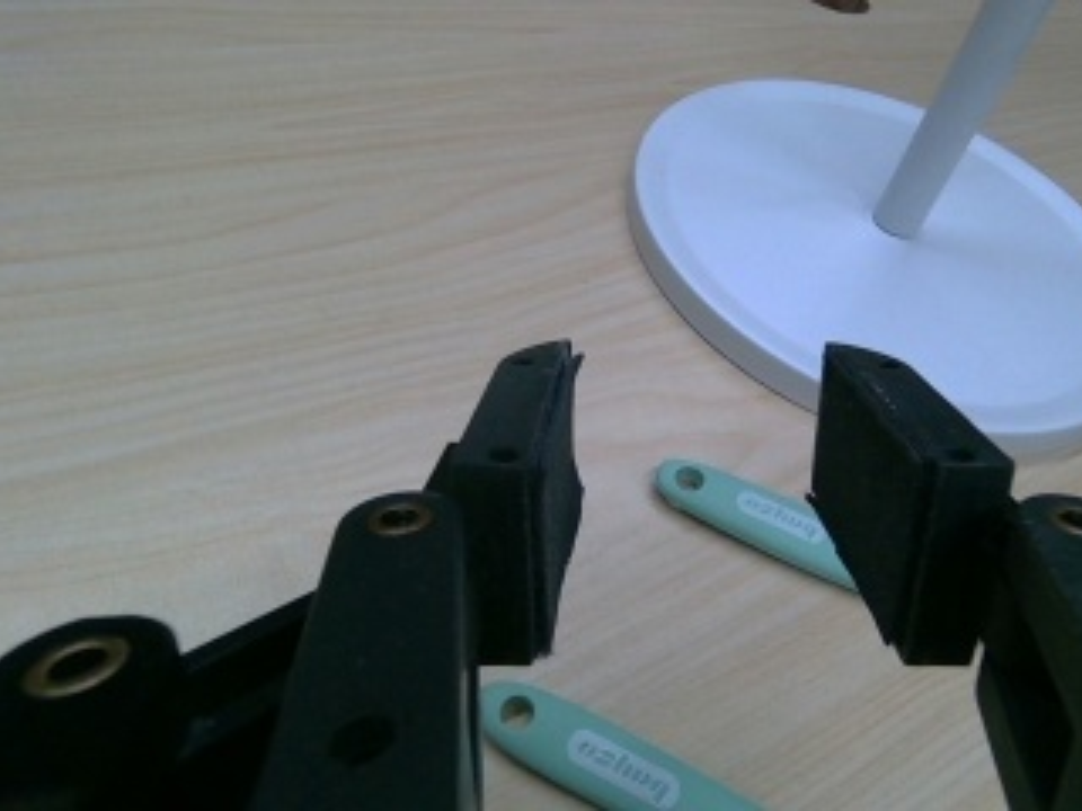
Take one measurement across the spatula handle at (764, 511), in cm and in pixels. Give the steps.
Real size: about 1.5 cm
Endpoints: (748, 545), (773, 494)
Size in pixels = sqrt((773 - 748)^2 + (545 - 494)^2) = 57 px
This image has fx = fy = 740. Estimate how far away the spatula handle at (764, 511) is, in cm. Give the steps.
Distance from the camera = focal length * real size / size in pixels = 740 * 1.5 / 57 = 19.5 cm
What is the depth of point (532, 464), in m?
0.079
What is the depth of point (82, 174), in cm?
23.3
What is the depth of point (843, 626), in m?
0.187
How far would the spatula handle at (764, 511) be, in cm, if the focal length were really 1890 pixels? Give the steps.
Distance from the camera = focal length * real size / size in pixels = 1890 * 1.5 / 57 = 49.7 cm
